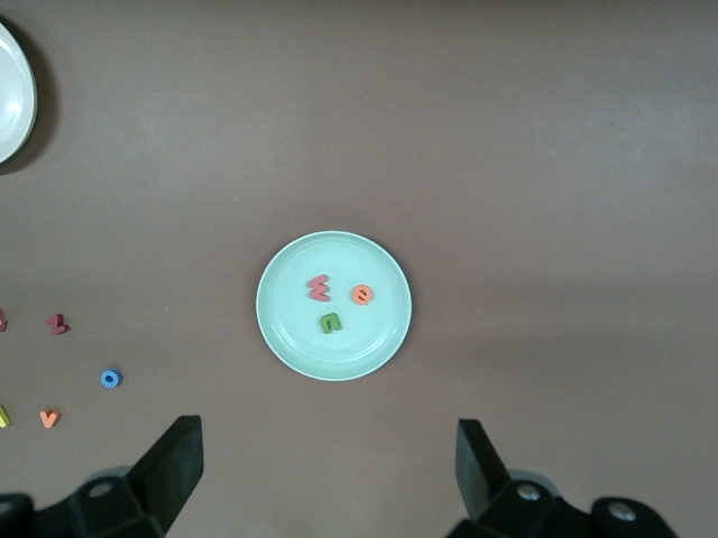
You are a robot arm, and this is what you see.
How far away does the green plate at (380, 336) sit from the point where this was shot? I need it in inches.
22.9 inches
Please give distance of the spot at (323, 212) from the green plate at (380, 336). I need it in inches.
7.1 inches
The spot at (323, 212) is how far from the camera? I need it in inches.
22.1 inches
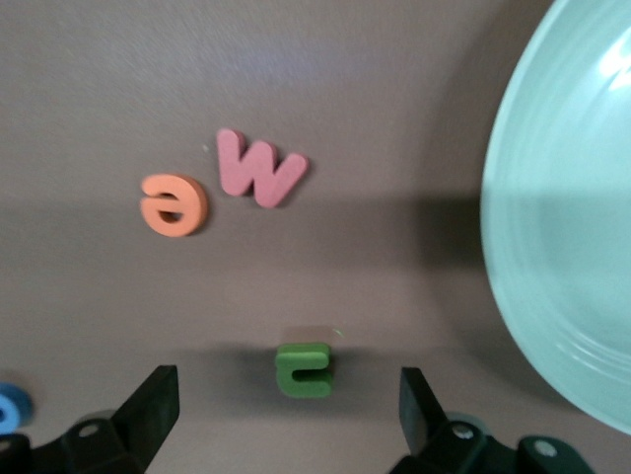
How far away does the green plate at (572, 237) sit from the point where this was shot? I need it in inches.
5.8 inches
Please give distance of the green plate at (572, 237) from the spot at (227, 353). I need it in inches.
6.1 inches
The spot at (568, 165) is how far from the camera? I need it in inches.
5.5 inches
